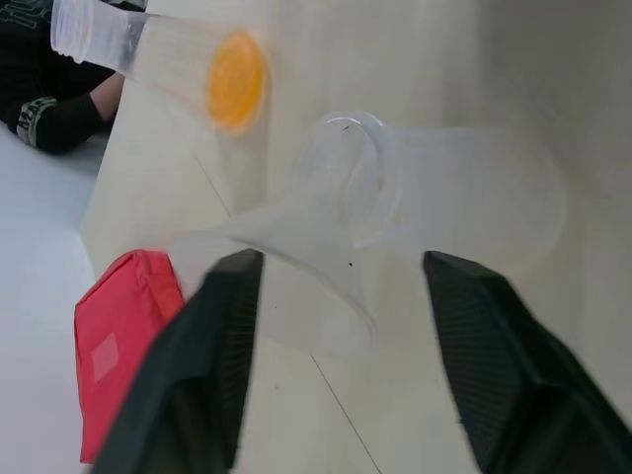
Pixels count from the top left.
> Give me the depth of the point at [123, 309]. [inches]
18.7 inches or so.
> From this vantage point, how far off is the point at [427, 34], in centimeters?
Estimated at 24.4 centimeters.
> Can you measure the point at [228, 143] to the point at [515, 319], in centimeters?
Around 39.0 centimeters, point to point.
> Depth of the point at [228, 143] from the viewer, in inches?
16.4 inches, roughly.
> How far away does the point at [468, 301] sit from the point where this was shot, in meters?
Maybe 0.076 meters.
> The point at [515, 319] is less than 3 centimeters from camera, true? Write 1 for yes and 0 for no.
0
